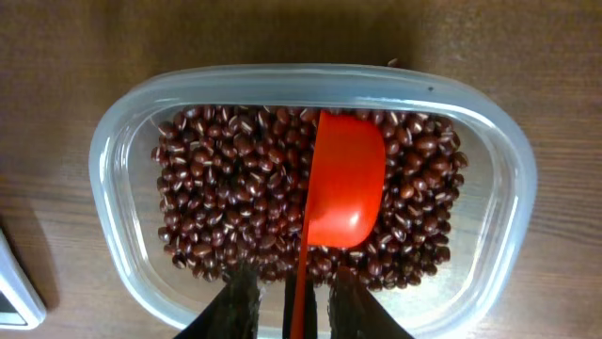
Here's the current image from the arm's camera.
If every pixel's y were replaced by height minus y, which side would the scale near (22, 306) land on, left or right? -> left
Is the scale near (22, 306) neither right of the centre nor in the exact middle of the photo? -> yes
